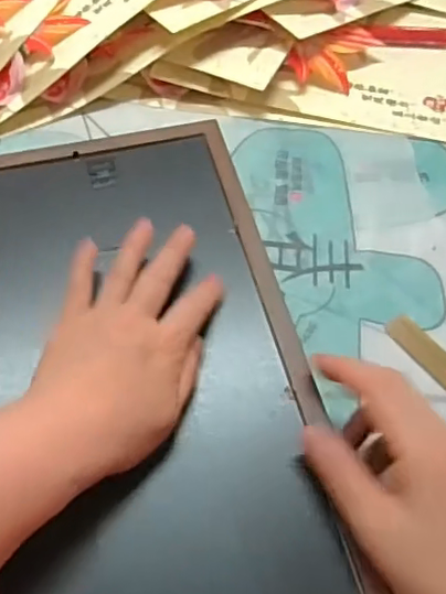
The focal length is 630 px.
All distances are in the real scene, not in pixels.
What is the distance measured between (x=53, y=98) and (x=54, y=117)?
0.018 metres

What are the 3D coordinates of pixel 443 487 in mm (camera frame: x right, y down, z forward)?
(94, 81, 325)

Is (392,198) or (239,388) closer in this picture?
(239,388)

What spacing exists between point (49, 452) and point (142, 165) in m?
0.231

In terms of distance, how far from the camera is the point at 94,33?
518 millimetres

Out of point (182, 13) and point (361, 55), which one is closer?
point (182, 13)

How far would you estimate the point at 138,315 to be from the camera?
368mm

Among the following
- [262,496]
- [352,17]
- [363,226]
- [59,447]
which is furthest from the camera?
[352,17]

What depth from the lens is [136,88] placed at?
0.554 m

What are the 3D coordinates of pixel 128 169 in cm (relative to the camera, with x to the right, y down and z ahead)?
(-7.1, -9.6, 46.3)

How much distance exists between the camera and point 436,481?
32.6 cm

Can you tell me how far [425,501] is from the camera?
1.068 ft

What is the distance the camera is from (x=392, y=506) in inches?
13.07

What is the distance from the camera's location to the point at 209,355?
40.2 cm

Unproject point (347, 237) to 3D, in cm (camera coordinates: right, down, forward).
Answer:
(9.0, -4.8, 49.9)

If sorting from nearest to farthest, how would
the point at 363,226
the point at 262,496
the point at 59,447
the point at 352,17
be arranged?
the point at 59,447
the point at 262,496
the point at 363,226
the point at 352,17

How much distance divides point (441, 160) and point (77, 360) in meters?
0.361

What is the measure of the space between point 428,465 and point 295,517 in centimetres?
7.5

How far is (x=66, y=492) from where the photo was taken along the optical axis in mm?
318

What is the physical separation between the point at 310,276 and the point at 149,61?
23.5 centimetres

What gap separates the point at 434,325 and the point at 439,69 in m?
0.265

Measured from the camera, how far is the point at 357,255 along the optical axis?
49.2 cm

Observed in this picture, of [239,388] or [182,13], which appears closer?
[239,388]
